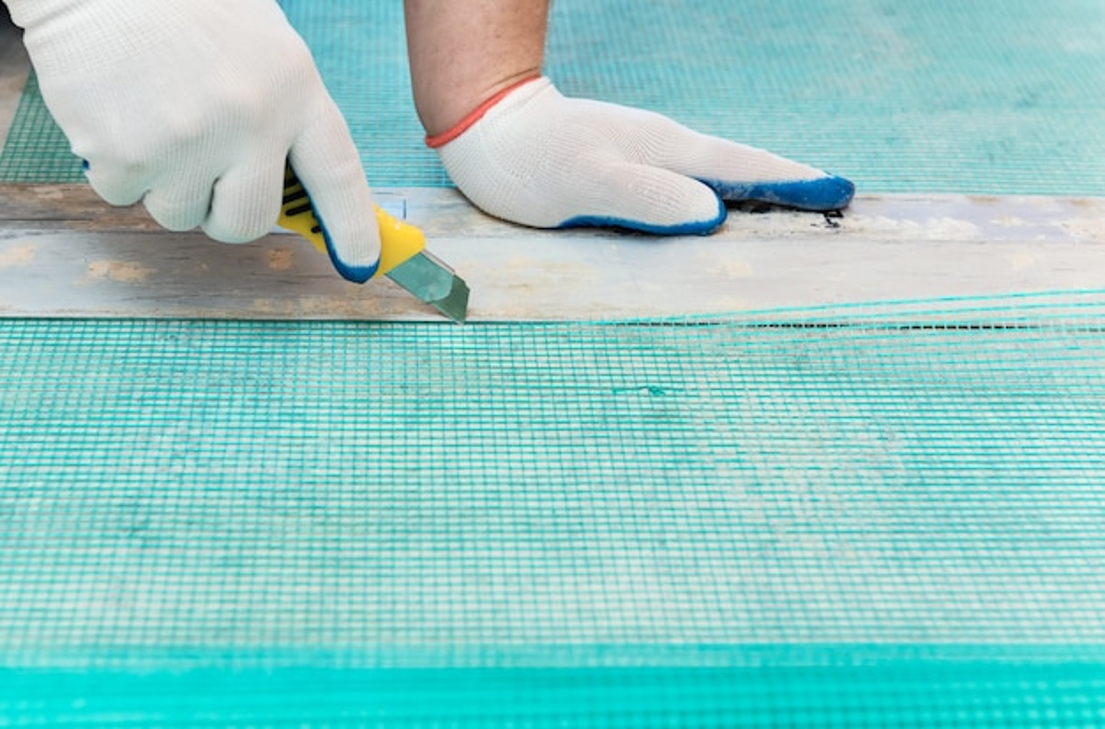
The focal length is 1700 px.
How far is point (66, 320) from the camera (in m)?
0.732
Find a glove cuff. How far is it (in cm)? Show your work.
Pixel: (477, 115)
Opposite edges: (429, 147), (542, 76)
Span in pixels = sqrt((542 - 429)^2 + (147 - 76)^2) = 133 px
Actual span ≈ 6.4 cm
Depth = focal length * actual span / span in pixels = 1700 * 6.4 / 133 = 81.8 cm
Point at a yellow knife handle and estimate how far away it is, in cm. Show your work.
Pixel: (311, 230)
Opposite edges: (283, 205), (420, 251)
Span in pixels = sqrt((420 - 283)^2 + (251 - 205)^2) = 145 px
Actual span ≈ 6.2 cm
Depth = focal length * actual span / span in pixels = 1700 * 6.2 / 145 = 72.7 cm
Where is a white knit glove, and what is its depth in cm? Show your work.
Pixel: (615, 166)
Opposite edges: (428, 142), (851, 195)
Span in pixels = sqrt((851 - 428)^2 + (195 - 142)^2) = 426 px
Actual span ≈ 20.1 cm
Depth = focal length * actual span / span in pixels = 1700 * 20.1 / 426 = 80.2 cm
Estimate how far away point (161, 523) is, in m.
0.654
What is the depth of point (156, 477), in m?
0.669
